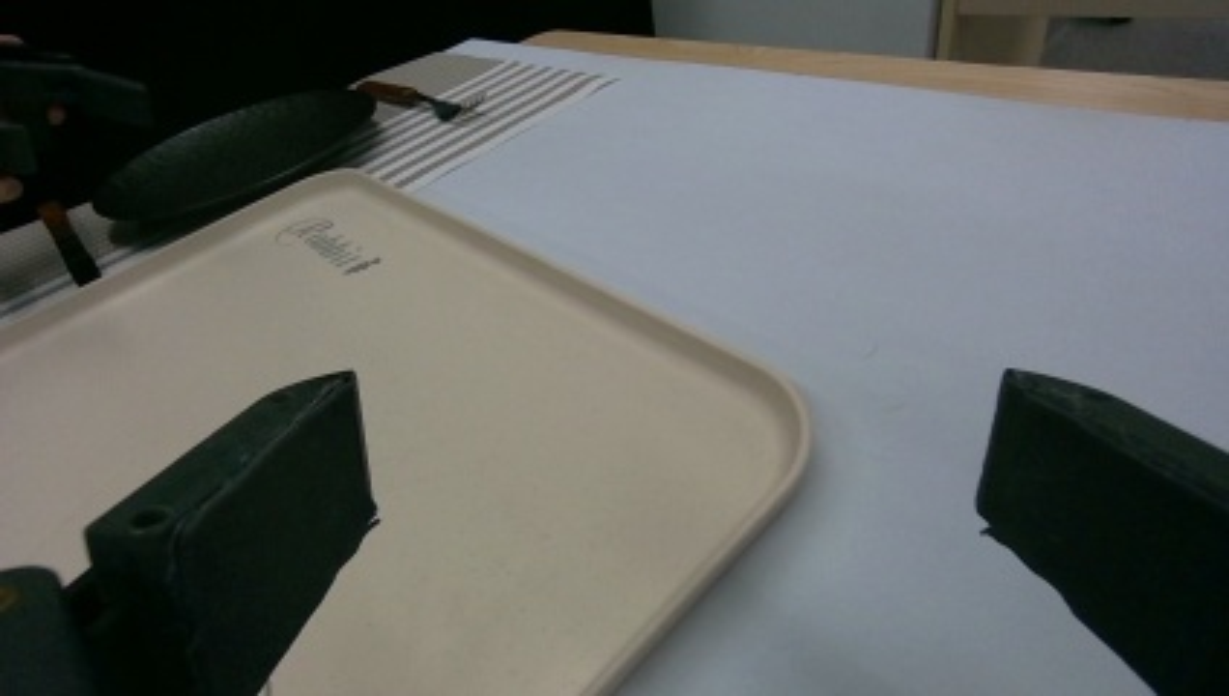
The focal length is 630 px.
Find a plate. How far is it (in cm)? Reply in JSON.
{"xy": [259, 149], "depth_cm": 49.9}
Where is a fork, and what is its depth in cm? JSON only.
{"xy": [389, 94], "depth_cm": 54.6}
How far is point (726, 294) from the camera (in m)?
0.25
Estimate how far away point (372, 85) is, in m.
0.58
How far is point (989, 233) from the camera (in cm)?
25.0
